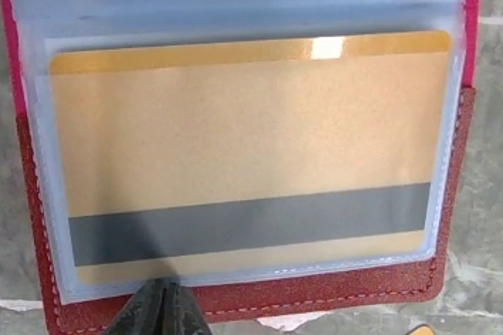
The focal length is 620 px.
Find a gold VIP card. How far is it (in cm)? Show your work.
Location: (247, 146)
Opposite edges: (63, 169), (437, 146)
Span in pixels = √((437 - 63)² + (169 - 146)²) = 375 px
Real span ≈ 8.5 cm
Distance from the camera = focal length × real span / span in pixels = 620 × 8.5 / 375 = 14.1 cm
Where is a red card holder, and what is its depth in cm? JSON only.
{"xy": [402, 281], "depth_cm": 16.2}
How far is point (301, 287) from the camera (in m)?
0.16
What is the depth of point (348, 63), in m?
0.13
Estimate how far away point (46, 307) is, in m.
0.15
